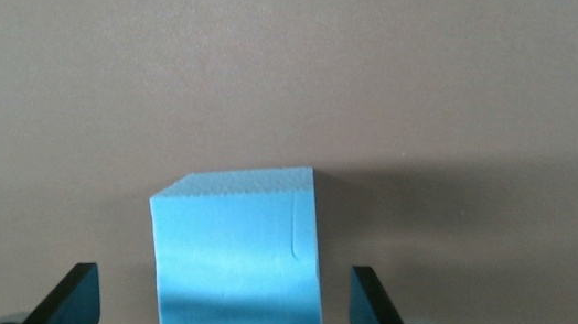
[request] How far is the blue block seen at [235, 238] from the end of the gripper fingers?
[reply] 30 mm
